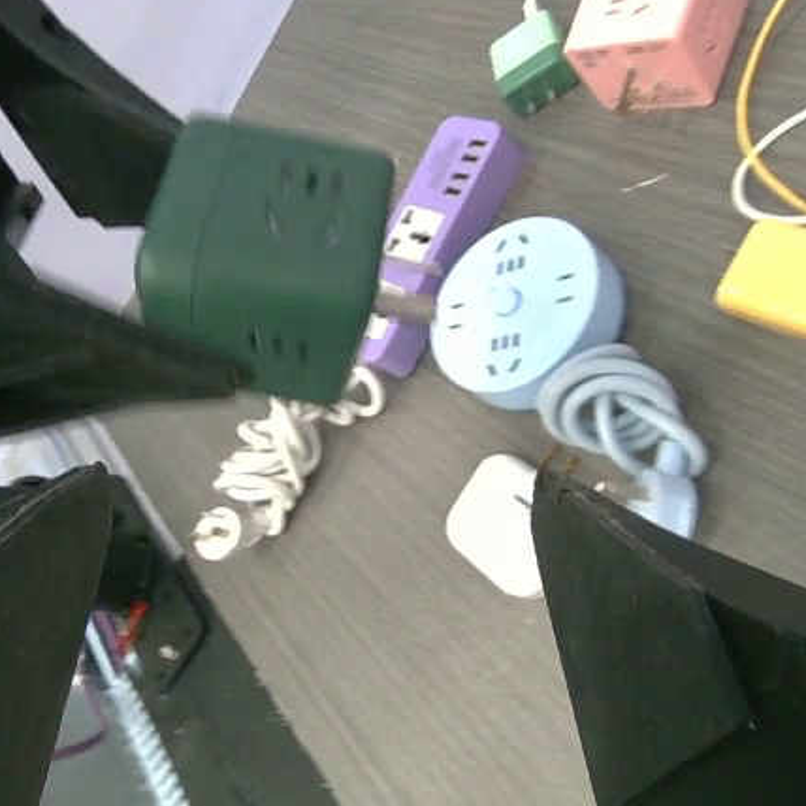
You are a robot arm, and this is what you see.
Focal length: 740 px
<question>What left-right shift would put the TCP in line with the yellow plug at (788, 275), in millimetres?</question>
<answer>I'd say 190 mm to the right.</answer>
<question>How far does the hand need to go straight ahead to be even with the pink cube at (658, 21), in millimetres?</question>
<answer>The pink cube at (658, 21) is 267 mm ahead.</answer>
<question>Is the robot's tool lined up with the dark green adapter at (260, 249), allowing 10 mm of error?</question>
<answer>no</answer>
<question>Which way should the end effector shift to line up with the pink cube at (658, 21), left or right?</question>
<answer>Right, I think.</answer>
<question>Can you tell how far the yellow plug at (788, 275) is from the camera, in millimetres?</question>
<answer>The camera is 299 mm from the yellow plug at (788, 275).</answer>
<question>Sideways move to line up with the purple power strip at (469, 164), please. Give it in millimetres.</question>
<answer>Something like 84 mm to the right.</answer>
<question>Advance the TCP 100 mm along its approach direction: would it remain short of the dark green adapter at (260, 249)?</question>
<answer>no</answer>
<question>How far to go forward till I'm level with the purple power strip at (469, 164), in millimetres?</question>
<answer>299 mm along the approach axis.</answer>
